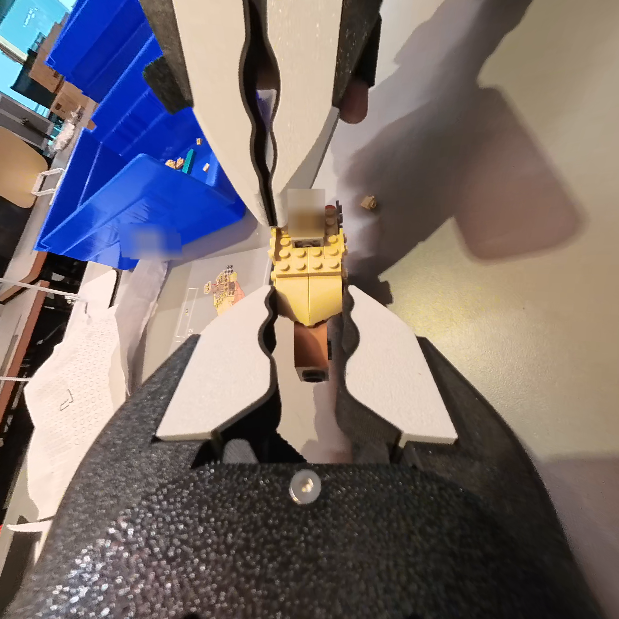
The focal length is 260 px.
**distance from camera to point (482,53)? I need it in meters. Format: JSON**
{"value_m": 0.176}

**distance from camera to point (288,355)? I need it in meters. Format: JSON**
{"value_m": 0.195}

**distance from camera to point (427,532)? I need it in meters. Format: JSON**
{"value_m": 0.043}

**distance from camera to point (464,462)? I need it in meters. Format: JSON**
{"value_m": 0.057}

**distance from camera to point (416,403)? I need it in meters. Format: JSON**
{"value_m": 0.069}

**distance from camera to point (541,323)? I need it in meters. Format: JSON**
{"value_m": 0.121}

